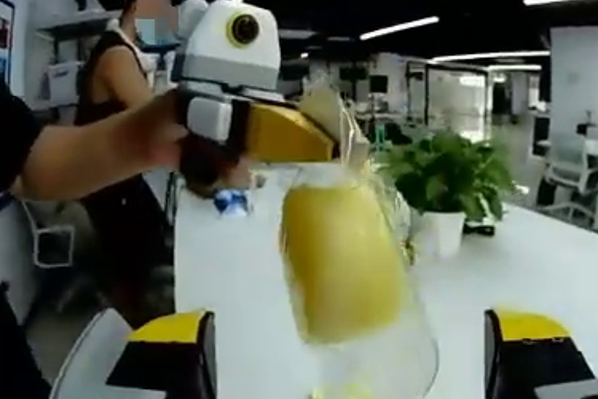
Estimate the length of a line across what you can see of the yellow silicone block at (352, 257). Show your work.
True span: about 4.8 cm
Edge pixels: (288, 270), (401, 249)
Apparent span = sqrt((401 - 288)^2 + (270 - 249)^2) = 115 px
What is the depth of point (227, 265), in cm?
78.9
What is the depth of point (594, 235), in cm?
86.7
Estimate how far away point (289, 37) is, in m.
5.734
